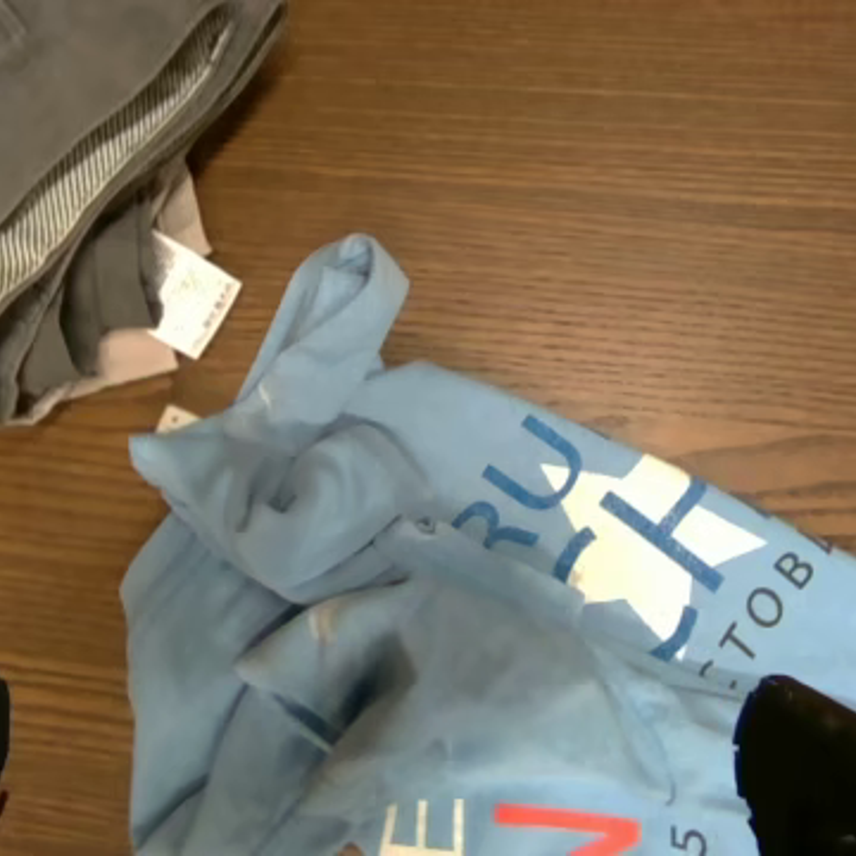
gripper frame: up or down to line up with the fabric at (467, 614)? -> Down.
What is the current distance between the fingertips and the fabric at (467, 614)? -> About 196 mm.
